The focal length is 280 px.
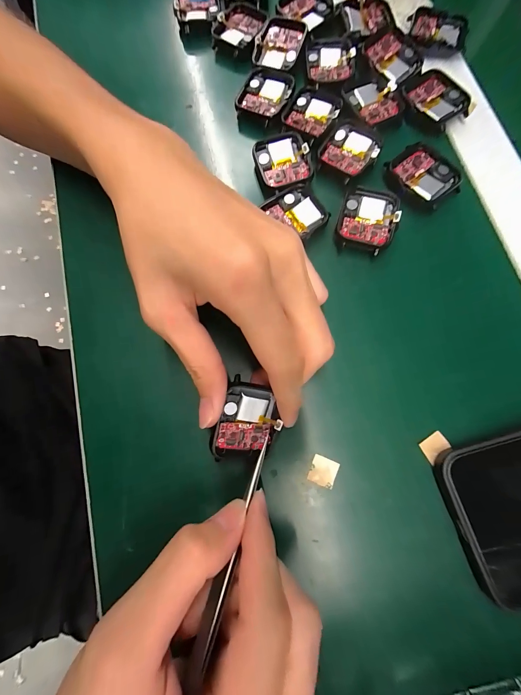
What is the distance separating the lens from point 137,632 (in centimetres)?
9.8

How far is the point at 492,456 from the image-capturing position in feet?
0.593

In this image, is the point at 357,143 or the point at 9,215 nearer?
the point at 357,143

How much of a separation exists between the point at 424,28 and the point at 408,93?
2.68 inches

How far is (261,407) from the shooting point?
0.156 metres

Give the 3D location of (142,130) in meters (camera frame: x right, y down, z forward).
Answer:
(-0.063, -0.117, 0.148)

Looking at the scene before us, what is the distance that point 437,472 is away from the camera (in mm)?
157

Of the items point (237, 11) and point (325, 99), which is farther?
point (237, 11)

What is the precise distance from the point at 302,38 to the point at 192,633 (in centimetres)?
38.5

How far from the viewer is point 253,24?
225 mm

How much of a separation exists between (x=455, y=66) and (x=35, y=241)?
4.331ft

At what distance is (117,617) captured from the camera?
102mm

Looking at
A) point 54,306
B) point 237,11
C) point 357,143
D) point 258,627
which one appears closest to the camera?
point 258,627

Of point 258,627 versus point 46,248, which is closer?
point 258,627

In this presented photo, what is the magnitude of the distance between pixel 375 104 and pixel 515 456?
0.264 metres

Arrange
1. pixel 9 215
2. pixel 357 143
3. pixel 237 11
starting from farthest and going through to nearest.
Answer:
1. pixel 9 215
2. pixel 237 11
3. pixel 357 143

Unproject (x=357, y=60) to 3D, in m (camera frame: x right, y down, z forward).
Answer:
(0.074, -0.219, 0.210)

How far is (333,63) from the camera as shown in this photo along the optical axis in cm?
21.6

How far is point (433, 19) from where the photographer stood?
21.8cm

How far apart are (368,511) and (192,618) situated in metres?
0.161

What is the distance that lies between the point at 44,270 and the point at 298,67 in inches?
46.24

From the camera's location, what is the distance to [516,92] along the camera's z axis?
741 millimetres

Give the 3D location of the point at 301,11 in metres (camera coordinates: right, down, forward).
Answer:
(0.034, -0.278, 0.228)
